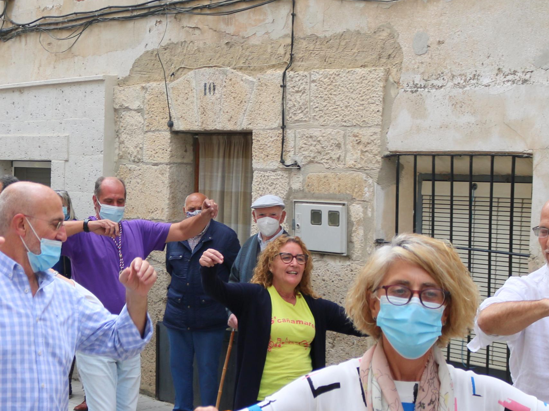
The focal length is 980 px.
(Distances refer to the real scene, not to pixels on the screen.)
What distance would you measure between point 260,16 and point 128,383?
11.3 feet

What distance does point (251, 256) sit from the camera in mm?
6611

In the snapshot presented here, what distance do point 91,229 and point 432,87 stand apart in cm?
278

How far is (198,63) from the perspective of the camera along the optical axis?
8.29m

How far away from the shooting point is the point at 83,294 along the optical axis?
147 inches

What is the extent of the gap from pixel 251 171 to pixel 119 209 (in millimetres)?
2519

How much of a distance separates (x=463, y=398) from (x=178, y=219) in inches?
252

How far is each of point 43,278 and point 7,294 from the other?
19 cm

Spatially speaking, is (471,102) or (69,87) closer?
(471,102)

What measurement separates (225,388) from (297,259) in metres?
1.52

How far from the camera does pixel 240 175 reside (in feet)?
27.5

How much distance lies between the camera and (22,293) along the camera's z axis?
11.3 ft

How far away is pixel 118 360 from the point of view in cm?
448

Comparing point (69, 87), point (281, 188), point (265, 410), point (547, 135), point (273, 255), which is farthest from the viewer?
point (69, 87)

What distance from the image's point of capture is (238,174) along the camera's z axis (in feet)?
27.5

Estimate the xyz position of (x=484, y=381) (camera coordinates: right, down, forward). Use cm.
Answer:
(52, 44, 256)

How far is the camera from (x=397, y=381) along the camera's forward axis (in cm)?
250

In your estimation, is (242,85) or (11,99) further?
(11,99)

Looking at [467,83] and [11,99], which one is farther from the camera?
[11,99]

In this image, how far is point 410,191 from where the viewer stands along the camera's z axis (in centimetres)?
707

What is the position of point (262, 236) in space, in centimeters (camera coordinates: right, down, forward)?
(-9, 21, 663)

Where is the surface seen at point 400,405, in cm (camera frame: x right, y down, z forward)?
(30, 48, 242)

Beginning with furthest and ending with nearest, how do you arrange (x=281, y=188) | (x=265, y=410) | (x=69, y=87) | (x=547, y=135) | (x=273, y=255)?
1. (x=69, y=87)
2. (x=281, y=188)
3. (x=547, y=135)
4. (x=273, y=255)
5. (x=265, y=410)
